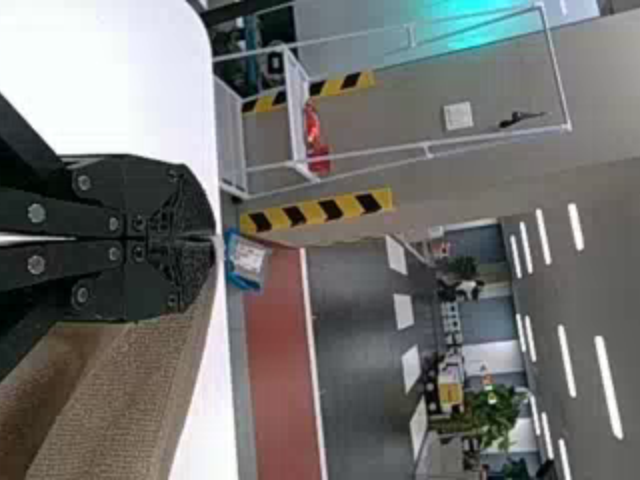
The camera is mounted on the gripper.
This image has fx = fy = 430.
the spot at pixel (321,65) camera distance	2.24 metres
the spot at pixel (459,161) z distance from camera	1.91 metres
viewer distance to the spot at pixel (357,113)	2.13 metres
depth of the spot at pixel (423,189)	1.96 metres
